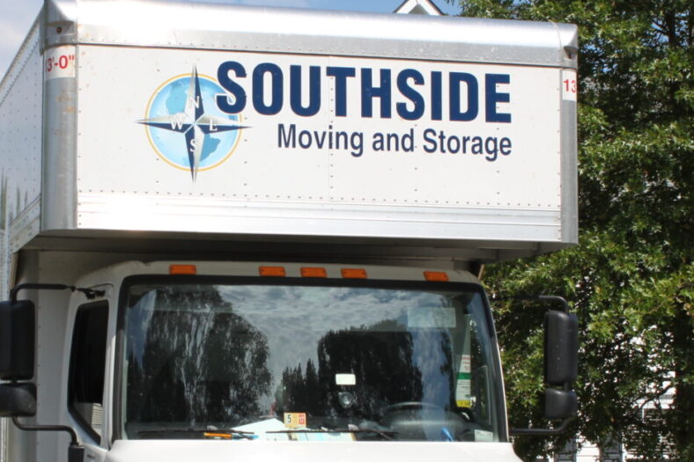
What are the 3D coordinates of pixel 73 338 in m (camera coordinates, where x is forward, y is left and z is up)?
(6.86, 1.35, -0.53)

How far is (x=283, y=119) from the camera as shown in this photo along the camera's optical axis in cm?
653

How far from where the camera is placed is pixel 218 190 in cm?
639

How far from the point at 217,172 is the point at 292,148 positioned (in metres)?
0.38

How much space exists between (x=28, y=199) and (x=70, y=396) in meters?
1.00

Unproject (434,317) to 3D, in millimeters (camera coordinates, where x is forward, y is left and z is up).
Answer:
(6760, -416, -413)

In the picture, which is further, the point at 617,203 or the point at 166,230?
the point at 617,203

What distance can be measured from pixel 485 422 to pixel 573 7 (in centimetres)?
844

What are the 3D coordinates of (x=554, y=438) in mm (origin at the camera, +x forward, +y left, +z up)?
(14486, -2109, -2124)

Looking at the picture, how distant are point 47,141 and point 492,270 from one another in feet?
27.5

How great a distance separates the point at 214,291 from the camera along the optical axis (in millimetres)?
6470

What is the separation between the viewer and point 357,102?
666cm

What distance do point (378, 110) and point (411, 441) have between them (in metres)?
1.56

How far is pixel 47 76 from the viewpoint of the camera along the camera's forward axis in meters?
6.29

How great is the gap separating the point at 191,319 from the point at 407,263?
4.73ft

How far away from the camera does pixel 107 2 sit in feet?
21.0

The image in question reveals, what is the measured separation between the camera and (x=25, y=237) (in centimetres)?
684

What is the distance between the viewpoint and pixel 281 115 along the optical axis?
6.53 meters

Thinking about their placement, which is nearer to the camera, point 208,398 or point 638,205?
point 208,398

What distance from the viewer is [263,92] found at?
6.51m

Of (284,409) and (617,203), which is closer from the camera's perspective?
(284,409)
